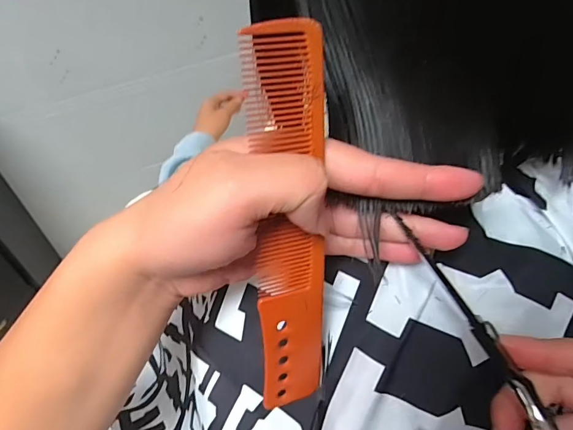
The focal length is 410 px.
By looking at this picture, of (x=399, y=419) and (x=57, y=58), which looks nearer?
(x=399, y=419)

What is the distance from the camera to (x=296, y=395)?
0.220m

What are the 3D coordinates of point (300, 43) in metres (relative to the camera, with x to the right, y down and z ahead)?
(0.005, -0.063, 0.149)

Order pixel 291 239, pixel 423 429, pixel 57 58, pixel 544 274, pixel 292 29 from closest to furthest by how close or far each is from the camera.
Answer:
pixel 292 29 < pixel 291 239 < pixel 423 429 < pixel 544 274 < pixel 57 58

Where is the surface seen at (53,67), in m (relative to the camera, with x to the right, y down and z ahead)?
(-0.603, -0.380, 1.051)

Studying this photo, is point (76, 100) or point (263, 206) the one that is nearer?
point (263, 206)

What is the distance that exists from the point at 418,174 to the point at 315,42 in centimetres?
6.8

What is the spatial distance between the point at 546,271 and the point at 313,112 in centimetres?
16.5

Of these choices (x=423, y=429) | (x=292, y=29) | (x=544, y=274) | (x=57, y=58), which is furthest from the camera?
(x=57, y=58)

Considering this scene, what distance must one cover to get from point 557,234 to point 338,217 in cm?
13.2

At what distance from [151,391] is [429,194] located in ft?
1.073

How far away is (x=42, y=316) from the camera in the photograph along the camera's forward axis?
0.605 ft

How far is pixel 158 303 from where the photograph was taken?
0.639 ft

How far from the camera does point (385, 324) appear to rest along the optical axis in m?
0.210

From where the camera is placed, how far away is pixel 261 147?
160 mm

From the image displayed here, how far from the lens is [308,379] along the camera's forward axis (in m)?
0.220

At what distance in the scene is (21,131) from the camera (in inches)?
43.83

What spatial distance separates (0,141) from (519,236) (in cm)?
128.6

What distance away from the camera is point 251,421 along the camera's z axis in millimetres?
234

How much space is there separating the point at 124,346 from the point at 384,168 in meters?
0.149

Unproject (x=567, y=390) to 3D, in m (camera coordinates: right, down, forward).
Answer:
(0.133, 0.083, 0.193)

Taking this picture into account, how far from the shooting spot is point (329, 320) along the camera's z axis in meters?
0.228

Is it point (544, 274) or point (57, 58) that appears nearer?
point (544, 274)
